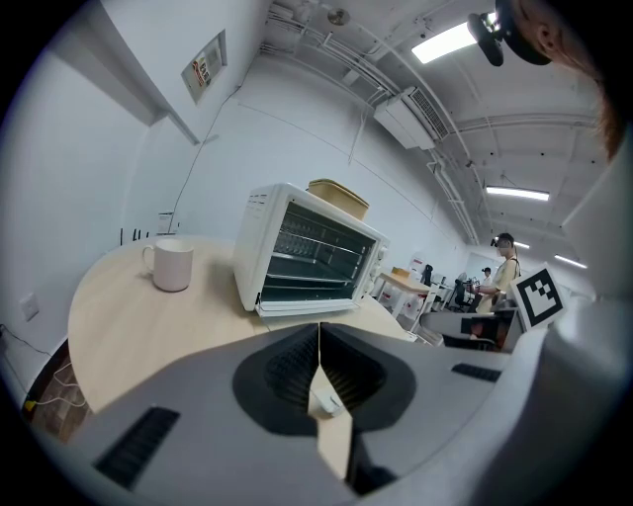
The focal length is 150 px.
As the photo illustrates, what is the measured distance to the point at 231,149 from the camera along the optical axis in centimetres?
132.6

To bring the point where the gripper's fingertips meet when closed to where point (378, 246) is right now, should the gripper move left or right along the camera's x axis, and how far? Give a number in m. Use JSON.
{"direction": "right", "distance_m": 0.189}

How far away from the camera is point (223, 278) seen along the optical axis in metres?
0.374

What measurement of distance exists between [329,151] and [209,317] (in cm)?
215.6

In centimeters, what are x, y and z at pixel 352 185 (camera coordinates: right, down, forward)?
(51.4, -97.1, 201.8)

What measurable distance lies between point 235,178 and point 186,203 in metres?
0.613

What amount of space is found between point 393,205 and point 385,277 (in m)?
1.470

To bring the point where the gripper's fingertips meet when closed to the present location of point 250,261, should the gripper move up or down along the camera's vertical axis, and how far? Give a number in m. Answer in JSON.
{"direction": "up", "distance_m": 0.036}

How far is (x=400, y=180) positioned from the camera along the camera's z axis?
7.667 ft

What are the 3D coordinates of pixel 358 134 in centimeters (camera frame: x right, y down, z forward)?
(61.0, -173.1, 181.8)

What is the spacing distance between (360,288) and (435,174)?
305.6cm

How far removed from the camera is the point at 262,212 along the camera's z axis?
26.8cm

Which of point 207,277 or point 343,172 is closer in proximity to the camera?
point 207,277

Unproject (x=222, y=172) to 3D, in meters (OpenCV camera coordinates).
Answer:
(-1.037, -0.876, 1.355)

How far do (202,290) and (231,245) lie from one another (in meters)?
0.429

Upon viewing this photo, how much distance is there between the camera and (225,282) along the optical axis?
359mm

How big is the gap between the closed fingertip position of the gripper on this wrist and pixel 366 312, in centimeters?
45.3

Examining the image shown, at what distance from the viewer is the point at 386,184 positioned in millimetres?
2244

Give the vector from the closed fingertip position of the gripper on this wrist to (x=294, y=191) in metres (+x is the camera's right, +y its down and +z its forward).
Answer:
(-0.048, -0.160, 0.138)

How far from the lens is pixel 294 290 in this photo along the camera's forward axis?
0.395 metres

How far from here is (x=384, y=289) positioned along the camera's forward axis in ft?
8.879

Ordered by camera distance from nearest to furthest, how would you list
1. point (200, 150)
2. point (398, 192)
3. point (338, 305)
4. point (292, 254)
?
1. point (338, 305)
2. point (292, 254)
3. point (200, 150)
4. point (398, 192)

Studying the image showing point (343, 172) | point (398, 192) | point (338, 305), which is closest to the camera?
point (338, 305)

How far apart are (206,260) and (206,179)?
1.457m

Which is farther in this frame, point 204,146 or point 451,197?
point 451,197

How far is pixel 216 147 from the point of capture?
124.6 cm

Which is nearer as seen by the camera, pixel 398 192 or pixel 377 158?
pixel 377 158
